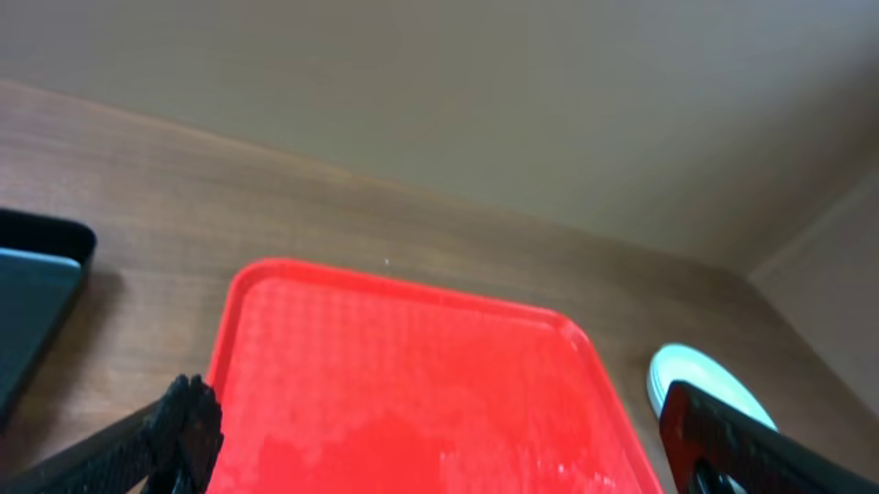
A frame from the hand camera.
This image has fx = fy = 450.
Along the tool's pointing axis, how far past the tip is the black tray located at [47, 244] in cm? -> 23.3 cm
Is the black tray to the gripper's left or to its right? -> Left
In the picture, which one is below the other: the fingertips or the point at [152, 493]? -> The point at [152, 493]
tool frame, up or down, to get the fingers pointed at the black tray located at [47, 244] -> Down
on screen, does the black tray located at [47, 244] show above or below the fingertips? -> Above
